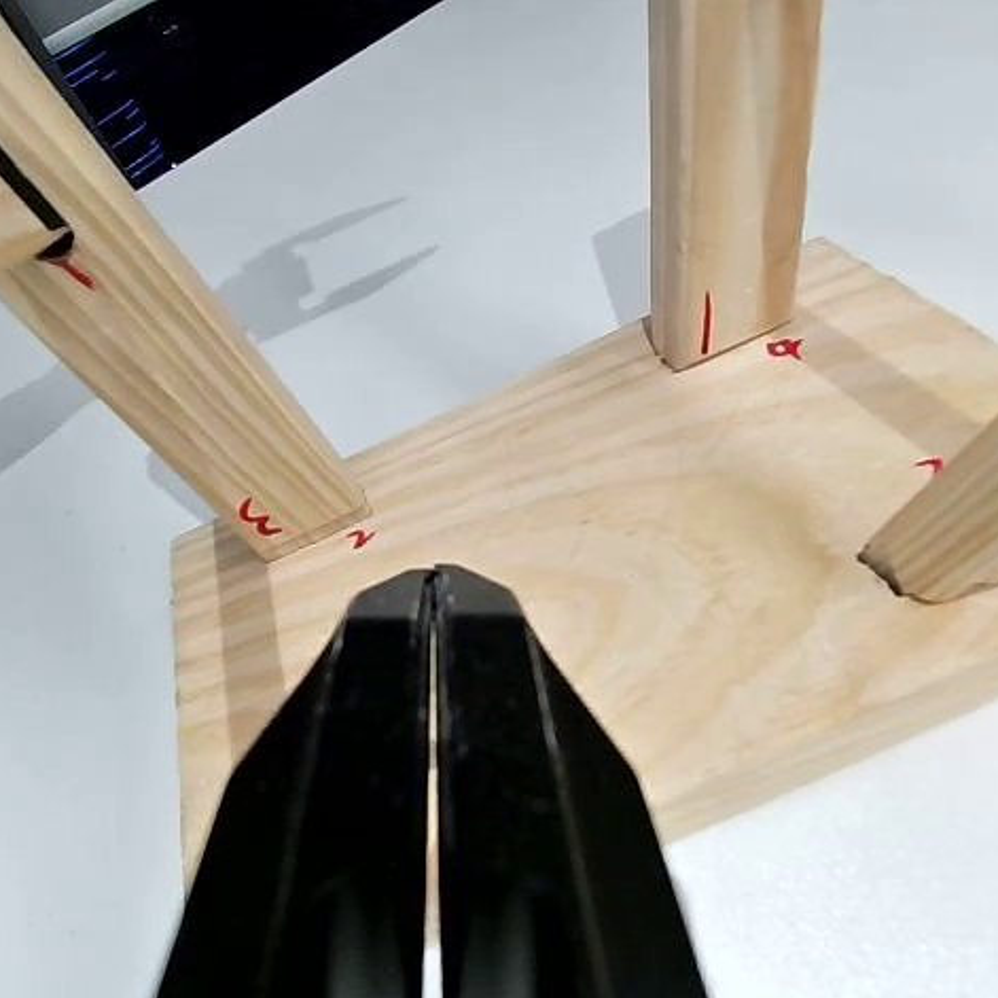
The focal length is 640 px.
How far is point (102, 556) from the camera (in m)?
0.27
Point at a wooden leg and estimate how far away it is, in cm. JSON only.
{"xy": [734, 60], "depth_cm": 15.0}
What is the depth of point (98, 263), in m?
0.14
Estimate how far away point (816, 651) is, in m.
0.14
